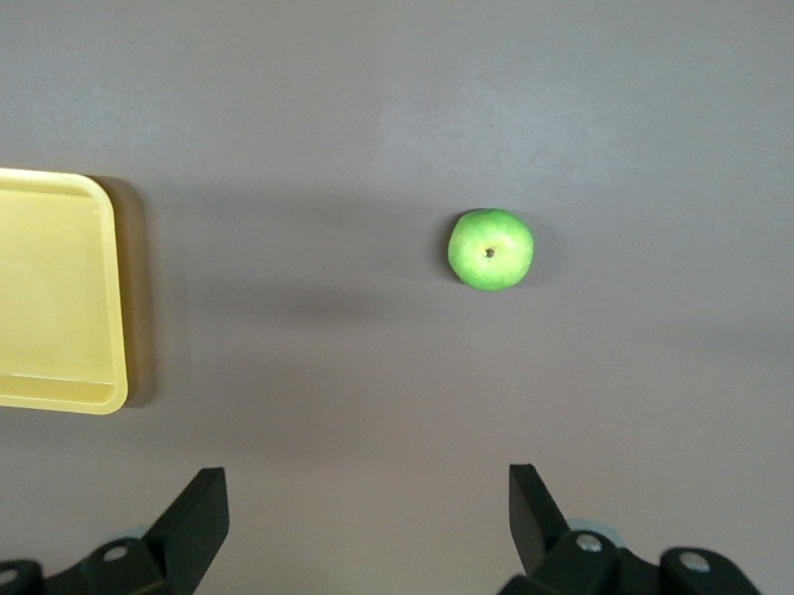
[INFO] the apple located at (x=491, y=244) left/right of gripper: right
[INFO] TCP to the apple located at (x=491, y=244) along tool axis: 27 cm
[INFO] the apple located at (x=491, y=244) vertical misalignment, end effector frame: up 8 cm
